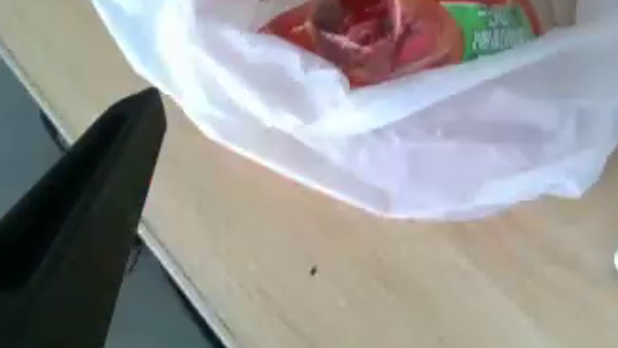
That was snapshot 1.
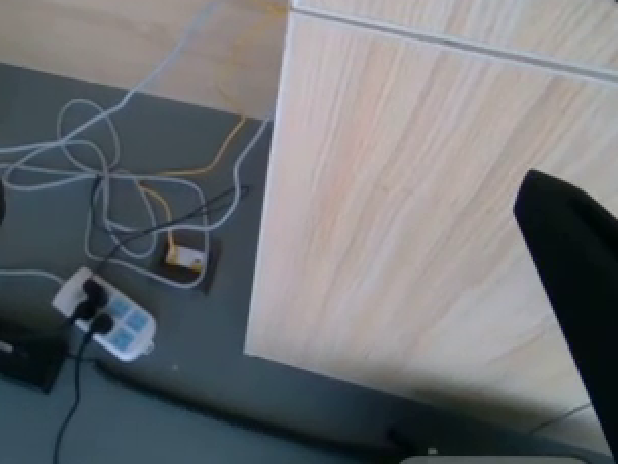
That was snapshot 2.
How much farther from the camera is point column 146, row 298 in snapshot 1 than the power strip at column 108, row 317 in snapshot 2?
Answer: 26cm
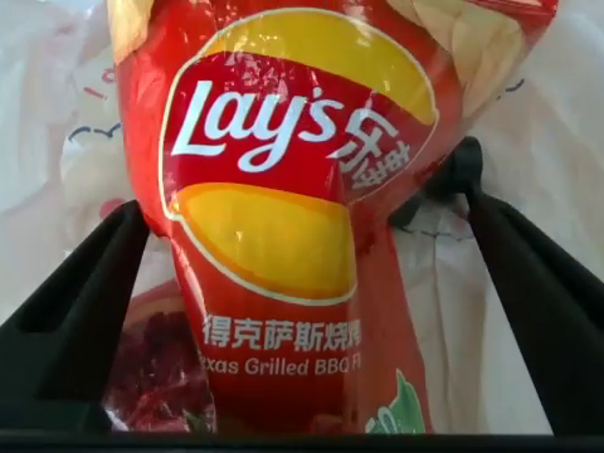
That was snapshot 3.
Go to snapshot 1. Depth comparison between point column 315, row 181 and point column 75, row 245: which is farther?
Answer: point column 315, row 181
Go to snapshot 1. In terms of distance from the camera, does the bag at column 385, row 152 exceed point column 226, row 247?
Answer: no
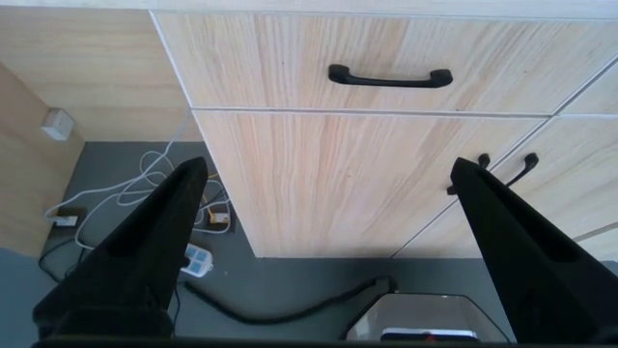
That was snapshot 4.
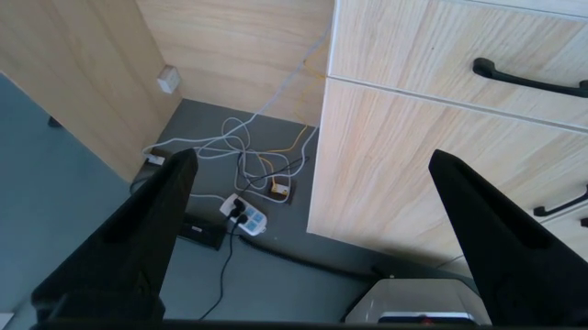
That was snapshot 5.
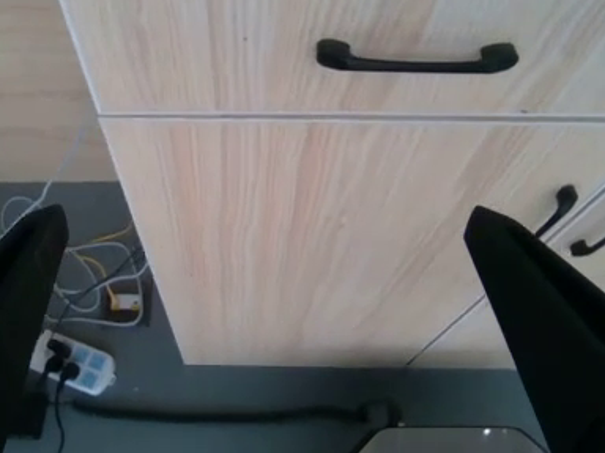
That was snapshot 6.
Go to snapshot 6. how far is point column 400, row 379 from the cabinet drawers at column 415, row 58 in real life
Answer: 82cm
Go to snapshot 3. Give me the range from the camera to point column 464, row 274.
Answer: 19cm
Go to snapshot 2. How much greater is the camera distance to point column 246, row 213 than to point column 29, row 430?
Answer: 18cm
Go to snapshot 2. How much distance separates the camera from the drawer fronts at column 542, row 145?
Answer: 48cm
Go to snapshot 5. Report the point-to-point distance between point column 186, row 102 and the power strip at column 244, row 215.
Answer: 57cm
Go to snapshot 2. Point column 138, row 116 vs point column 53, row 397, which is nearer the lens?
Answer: point column 53, row 397
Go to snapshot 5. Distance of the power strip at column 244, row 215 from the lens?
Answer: 105cm
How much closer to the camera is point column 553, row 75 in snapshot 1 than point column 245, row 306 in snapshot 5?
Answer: 73cm
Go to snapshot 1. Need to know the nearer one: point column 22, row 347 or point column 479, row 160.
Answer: point column 22, row 347
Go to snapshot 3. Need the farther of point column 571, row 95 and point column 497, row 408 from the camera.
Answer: point column 571, row 95
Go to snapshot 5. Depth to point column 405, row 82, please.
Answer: 38cm
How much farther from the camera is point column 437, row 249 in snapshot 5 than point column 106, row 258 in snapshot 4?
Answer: 76cm
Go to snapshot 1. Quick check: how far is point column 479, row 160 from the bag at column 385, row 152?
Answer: 4cm
